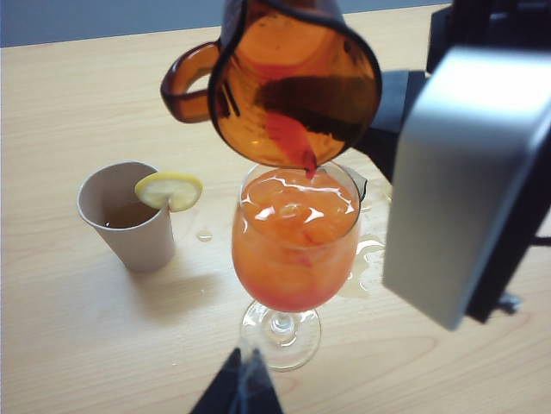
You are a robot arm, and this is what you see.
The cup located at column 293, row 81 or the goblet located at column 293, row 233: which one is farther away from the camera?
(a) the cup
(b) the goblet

(b) the goblet

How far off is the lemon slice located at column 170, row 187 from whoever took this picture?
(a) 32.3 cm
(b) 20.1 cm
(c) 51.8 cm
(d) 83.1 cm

(a) 32.3 cm

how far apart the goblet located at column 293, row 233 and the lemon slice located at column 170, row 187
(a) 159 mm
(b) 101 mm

(a) 159 mm

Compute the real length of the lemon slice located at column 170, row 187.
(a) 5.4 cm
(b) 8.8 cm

(a) 5.4 cm

